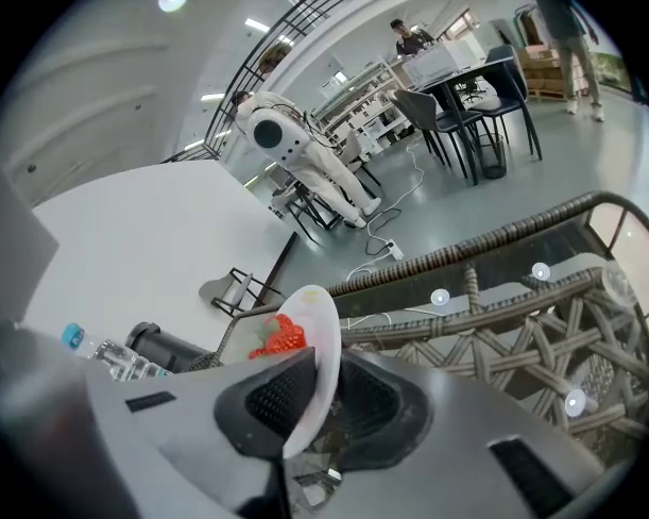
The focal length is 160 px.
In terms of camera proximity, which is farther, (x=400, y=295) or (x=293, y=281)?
(x=293, y=281)

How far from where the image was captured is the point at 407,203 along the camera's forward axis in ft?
4.14

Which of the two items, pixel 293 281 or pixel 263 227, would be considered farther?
pixel 263 227

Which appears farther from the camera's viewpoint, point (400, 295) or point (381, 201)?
point (381, 201)

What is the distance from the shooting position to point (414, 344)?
96 millimetres

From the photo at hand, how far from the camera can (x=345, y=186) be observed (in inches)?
54.97

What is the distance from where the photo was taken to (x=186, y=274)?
1405mm

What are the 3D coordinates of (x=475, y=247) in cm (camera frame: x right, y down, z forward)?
(11.6, -1.0, 9.6)

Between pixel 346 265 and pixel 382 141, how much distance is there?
3.32 m

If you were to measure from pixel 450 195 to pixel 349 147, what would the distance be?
1062 millimetres

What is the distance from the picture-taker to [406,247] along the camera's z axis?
0.99 m

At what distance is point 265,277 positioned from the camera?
2122 millimetres

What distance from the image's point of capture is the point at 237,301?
1.36 m

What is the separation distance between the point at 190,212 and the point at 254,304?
1414 millimetres

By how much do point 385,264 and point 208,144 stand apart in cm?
538.0

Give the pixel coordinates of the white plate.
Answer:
(323, 352)

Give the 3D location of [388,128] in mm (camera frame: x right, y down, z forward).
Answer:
(1278, -2671, 2626)

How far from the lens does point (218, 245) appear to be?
177.6cm
